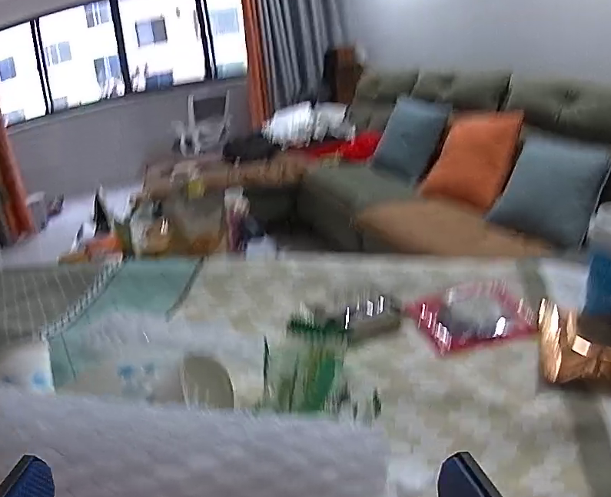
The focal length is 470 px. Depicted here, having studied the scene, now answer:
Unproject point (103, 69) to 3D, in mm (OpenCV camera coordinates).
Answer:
(-1879, -1813, 4090)

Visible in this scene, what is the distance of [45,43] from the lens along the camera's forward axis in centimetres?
382.0

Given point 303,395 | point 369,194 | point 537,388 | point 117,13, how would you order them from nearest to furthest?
point 303,395 < point 537,388 < point 369,194 < point 117,13

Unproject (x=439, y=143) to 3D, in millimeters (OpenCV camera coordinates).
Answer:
(590, -468, 1985)

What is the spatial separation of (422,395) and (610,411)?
4.37 inches

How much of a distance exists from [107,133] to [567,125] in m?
4.00

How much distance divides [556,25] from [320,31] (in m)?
2.27

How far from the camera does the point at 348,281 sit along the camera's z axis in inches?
14.27

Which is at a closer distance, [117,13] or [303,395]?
[303,395]

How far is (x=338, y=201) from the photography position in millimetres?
1964

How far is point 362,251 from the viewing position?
1793 millimetres

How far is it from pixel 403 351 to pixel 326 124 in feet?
8.86

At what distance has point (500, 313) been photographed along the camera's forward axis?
0.31 metres

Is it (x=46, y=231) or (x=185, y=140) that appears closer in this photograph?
(x=46, y=231)

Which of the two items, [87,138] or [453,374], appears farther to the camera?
[87,138]

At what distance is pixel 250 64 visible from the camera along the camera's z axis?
11.461ft

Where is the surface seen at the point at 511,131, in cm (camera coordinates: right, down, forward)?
(74.7, -43.9, 156.7)

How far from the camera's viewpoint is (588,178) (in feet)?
4.00

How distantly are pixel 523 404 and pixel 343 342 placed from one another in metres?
0.12

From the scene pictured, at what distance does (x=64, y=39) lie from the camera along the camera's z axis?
3.87m

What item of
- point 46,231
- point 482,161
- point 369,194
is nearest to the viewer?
point 482,161

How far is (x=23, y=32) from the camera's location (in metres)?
3.69

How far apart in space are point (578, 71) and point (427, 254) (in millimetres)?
1101
